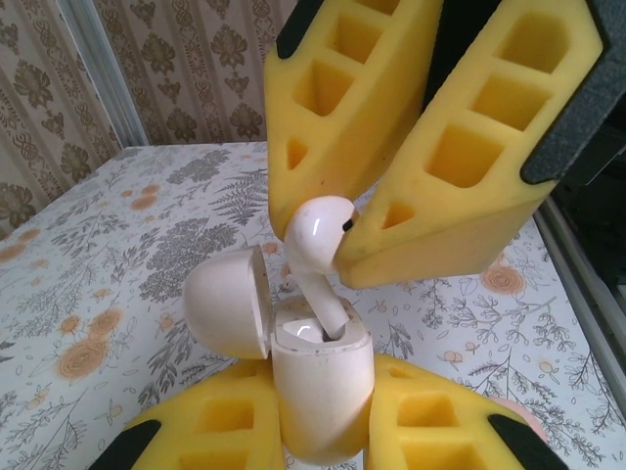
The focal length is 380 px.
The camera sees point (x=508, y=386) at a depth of 28.0 cm.
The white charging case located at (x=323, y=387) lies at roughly 6.7 cm from the camera.
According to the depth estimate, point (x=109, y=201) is 59.6 cm from the camera.
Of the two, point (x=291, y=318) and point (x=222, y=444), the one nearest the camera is point (x=222, y=444).
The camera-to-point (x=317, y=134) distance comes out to 7.4 cm.
